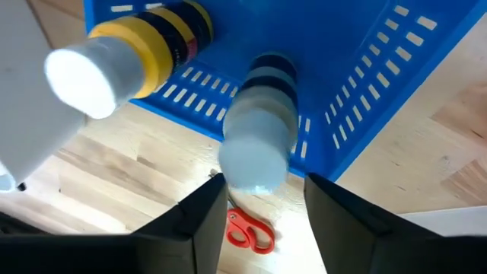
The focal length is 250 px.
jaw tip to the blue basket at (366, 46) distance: 10.1 centimetres
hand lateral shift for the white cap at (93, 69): Left 6.1 centimetres
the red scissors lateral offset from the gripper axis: Left 1.2 centimetres
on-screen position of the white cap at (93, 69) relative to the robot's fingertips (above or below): Above
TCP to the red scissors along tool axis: 12.2 centimetres
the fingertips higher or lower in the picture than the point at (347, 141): Lower
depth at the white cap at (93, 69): 8.2 centimetres
